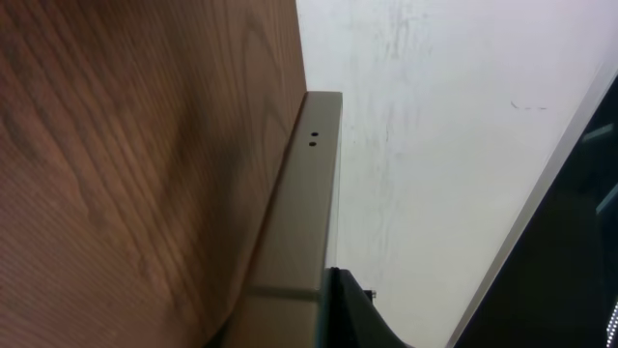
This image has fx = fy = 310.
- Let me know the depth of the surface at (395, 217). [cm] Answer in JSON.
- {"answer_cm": 60.8}
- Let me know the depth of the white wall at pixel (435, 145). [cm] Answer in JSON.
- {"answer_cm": 46.1}
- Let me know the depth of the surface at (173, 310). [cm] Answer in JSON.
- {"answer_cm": 38.5}
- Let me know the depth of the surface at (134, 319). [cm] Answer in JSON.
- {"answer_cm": 33.5}
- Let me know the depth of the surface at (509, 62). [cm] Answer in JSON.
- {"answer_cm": 34.7}
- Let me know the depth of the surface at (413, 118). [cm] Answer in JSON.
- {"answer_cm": 44.9}
